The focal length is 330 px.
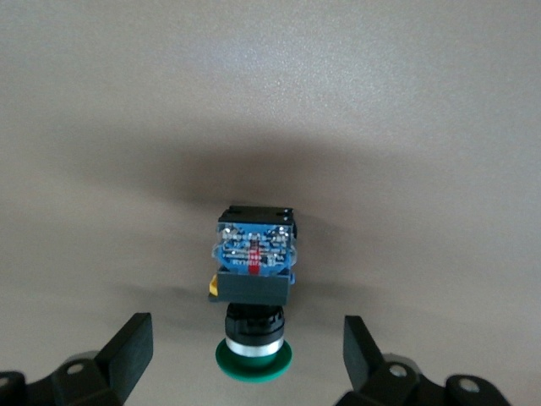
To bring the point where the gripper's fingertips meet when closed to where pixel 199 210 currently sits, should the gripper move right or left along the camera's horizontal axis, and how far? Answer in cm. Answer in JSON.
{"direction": "left", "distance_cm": 2.6}

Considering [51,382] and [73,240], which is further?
[73,240]

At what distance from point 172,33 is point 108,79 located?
0.037 metres

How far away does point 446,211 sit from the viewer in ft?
0.530

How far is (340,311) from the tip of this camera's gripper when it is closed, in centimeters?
5.0

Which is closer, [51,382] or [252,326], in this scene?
[51,382]

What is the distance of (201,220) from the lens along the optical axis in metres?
0.169

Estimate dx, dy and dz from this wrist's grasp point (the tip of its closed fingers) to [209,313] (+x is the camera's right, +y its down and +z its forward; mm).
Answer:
(-25, 1, 19)

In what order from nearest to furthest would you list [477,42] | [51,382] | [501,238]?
[51,382], [477,42], [501,238]

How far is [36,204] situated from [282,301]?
13.7cm

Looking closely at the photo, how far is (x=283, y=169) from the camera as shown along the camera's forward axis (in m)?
0.160

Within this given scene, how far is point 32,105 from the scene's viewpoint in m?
0.157

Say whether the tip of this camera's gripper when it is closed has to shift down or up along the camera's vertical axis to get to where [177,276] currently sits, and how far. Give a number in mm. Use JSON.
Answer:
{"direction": "up", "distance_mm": 21}

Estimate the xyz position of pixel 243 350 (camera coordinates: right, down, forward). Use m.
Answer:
(-0.014, 0.068, 0.152)

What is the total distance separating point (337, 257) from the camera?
0.171m

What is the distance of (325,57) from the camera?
14.6 cm

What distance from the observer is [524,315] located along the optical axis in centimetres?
17.4

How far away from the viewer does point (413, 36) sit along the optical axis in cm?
14.2

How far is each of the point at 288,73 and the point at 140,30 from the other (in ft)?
0.228

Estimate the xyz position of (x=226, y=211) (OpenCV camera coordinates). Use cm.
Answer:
(-2.2, 0.3, 15.4)

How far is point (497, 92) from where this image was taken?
147 mm

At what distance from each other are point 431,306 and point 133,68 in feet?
0.633

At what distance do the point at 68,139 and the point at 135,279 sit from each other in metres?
0.080

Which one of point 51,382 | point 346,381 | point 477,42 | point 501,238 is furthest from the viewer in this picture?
point 346,381

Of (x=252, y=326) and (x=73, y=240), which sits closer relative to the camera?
(x=252, y=326)

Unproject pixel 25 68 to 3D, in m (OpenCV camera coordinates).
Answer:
(-0.116, -0.064, 0.153)

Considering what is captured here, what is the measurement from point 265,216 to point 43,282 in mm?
134
